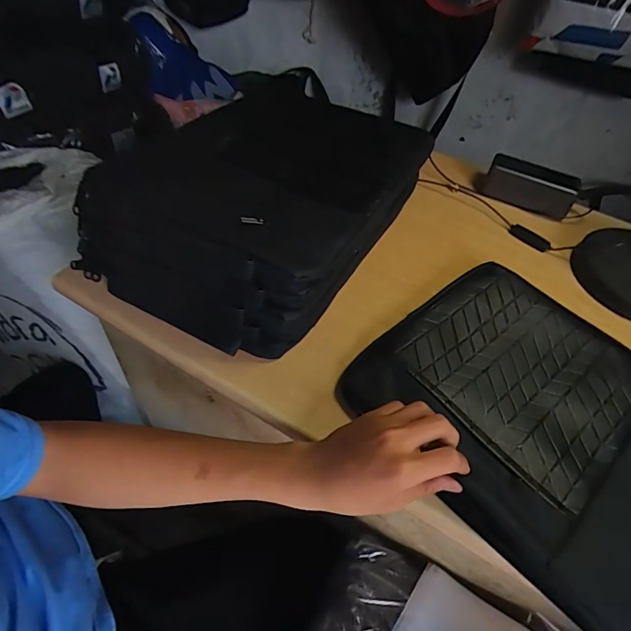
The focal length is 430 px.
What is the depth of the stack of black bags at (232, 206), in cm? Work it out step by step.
Edge pixels: (85, 172), (335, 297)
Real size ≈ 34.1 cm
Size in pixels = √((335 − 85)² + (297 − 172)²) = 280 px
Distance = focal length × real size ÷ size in pixels = 430 × 34.1 ÷ 280 = 52.4 cm
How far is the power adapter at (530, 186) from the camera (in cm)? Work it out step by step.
Edge pixels: (488, 173), (575, 201)
Real size ≈ 13.9 cm
Size in pixels = √((575 − 488)² + (201 − 173)²) = 91 px
Distance = focal length × real size ÷ size in pixels = 430 × 13.9 ÷ 91 = 65.7 cm
